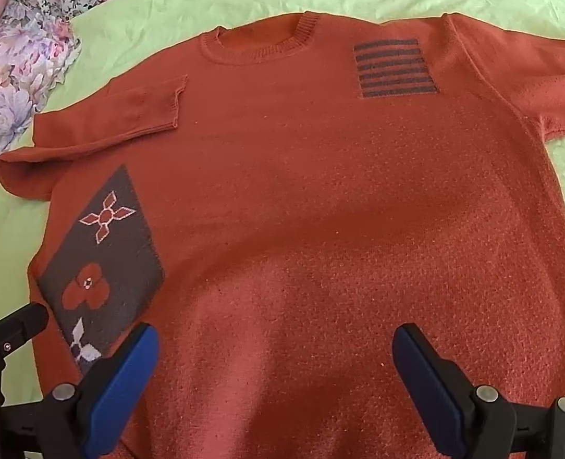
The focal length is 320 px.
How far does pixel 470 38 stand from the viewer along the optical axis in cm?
27.8

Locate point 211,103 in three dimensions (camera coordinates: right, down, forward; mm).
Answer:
(-67, -119, 283)

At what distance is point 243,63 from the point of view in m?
0.307

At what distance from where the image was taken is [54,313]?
0.739 ft

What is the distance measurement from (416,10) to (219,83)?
294 mm

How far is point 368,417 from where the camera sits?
14.3 centimetres

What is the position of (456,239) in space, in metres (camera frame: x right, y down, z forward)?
(0.107, 0.005, 0.177)

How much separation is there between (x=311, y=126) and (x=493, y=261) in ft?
0.546

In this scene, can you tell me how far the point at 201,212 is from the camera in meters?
0.226

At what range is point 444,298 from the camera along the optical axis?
16.1 cm

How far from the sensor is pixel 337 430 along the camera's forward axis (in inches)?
5.67

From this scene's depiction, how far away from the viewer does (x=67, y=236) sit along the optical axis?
0.257 metres

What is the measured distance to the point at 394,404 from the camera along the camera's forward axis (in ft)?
0.466

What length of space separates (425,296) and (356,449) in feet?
0.301

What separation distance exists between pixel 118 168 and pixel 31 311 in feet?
0.598

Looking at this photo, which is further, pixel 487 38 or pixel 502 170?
pixel 487 38

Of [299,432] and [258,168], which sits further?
[258,168]

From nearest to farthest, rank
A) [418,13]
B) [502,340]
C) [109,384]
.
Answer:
[109,384], [502,340], [418,13]

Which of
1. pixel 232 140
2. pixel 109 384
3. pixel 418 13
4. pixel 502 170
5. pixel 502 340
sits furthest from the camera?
pixel 418 13

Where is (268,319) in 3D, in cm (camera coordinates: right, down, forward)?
(-0.8, 5.3, 18.3)

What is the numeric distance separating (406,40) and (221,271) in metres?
0.314

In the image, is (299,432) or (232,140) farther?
(232,140)

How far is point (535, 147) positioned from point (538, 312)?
0.423ft
